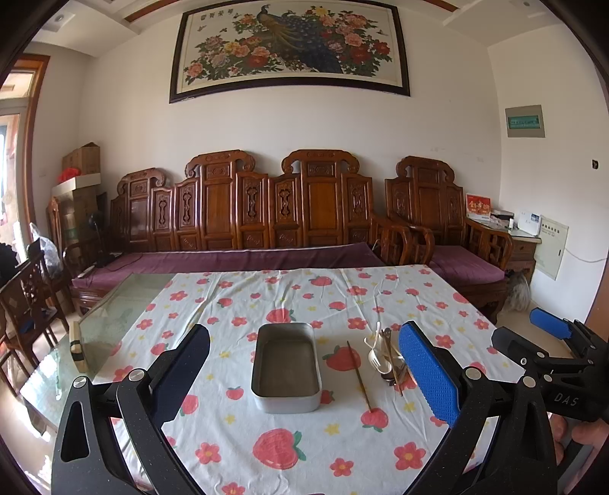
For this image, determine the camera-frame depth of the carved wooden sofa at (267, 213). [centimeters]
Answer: Approx. 152.1 centimeters.
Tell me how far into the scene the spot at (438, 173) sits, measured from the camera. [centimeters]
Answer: Approx. 149.2 centimeters.
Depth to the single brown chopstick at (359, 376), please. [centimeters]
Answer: Approx. 43.1 centimeters.
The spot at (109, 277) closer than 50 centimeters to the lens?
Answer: No.
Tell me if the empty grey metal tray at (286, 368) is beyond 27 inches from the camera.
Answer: No.
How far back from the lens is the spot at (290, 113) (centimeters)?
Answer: Approx. 138.8 centimeters.
